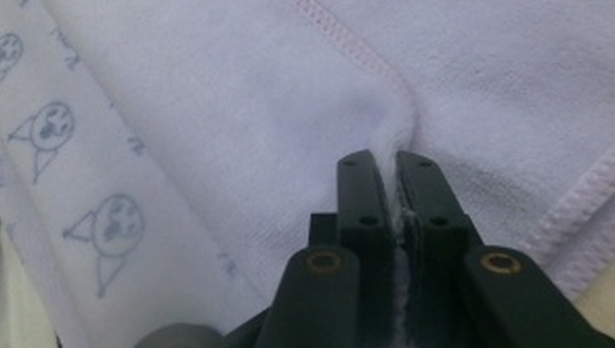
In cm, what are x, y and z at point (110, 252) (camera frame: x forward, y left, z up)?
(13.1, 5.4, -2.2)

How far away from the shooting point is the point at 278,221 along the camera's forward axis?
11.4 cm

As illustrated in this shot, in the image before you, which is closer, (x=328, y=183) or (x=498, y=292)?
(x=498, y=292)

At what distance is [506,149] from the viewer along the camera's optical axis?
0.109m

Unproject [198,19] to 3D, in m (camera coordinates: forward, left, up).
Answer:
(0.169, 0.040, 0.057)

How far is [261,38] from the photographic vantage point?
15.8 centimetres

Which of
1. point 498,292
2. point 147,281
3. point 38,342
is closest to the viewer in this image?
point 498,292

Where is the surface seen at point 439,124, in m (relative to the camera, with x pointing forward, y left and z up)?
(0.121, -0.036, 0.013)

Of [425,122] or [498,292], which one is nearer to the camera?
[498,292]

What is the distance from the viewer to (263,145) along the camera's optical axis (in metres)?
0.132

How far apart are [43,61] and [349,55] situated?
0.125 meters

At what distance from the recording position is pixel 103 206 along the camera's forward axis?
0.141 m

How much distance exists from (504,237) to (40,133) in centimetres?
15.9

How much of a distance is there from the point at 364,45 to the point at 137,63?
3.23 inches

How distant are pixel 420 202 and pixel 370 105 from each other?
1.95 inches

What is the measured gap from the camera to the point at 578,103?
0.111 metres

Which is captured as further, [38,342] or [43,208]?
[38,342]

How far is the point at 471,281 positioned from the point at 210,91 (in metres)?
0.109

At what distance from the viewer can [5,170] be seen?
205mm

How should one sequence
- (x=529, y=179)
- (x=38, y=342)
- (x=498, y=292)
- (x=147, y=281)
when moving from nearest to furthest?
(x=498, y=292) → (x=529, y=179) → (x=147, y=281) → (x=38, y=342)

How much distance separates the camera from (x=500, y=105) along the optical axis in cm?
11.7

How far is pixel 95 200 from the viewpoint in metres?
0.144
